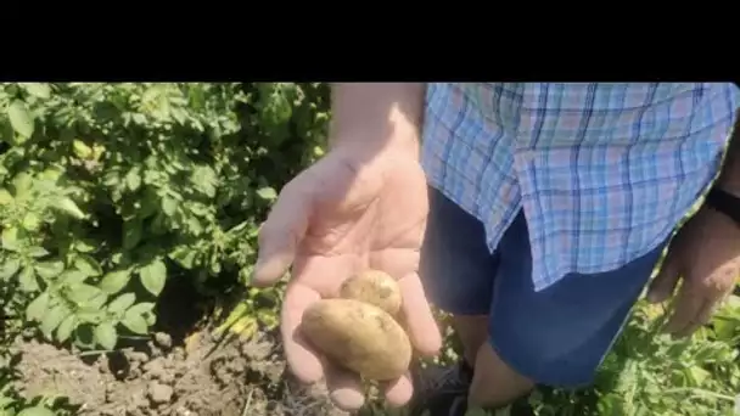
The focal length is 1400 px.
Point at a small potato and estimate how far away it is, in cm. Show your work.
Pixel: (358, 337)
Opposite edges: (306, 310), (409, 364)
Size in the image = √((409 - 306)² + (364 - 310)²) = 116 px
Real size ≈ 7.7 cm
Depth = focal length · real size / size in the image = 1400 · 7.7 / 116 = 92.9 cm
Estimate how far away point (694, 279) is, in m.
0.978
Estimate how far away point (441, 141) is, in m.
0.969
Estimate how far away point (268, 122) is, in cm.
127.8
